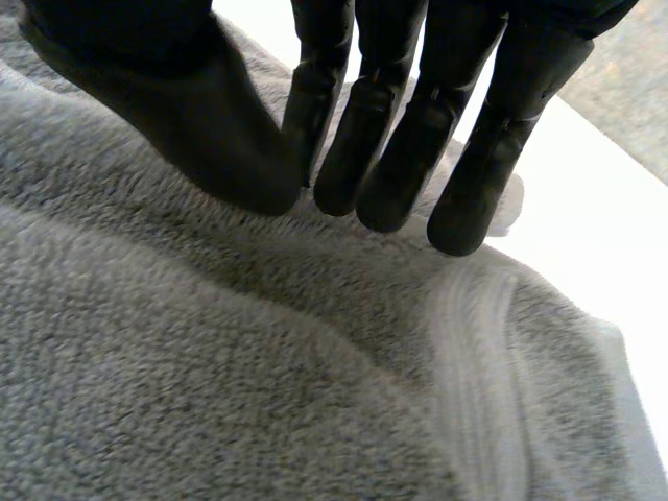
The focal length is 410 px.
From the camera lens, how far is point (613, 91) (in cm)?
57.4

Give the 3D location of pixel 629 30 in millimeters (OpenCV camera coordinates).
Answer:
(408, -295, 555)

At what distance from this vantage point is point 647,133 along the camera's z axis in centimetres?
53.8

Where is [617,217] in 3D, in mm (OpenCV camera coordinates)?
(267, -27, 380)

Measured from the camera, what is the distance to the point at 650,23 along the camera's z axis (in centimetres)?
53.5

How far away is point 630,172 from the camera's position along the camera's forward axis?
0.492m

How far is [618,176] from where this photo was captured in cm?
46.5

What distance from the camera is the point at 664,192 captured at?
489 mm

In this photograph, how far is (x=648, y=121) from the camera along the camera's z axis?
0.536m

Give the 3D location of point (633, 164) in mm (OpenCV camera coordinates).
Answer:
(388, -106, 522)

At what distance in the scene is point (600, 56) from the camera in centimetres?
58.7

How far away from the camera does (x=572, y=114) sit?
1.926 ft
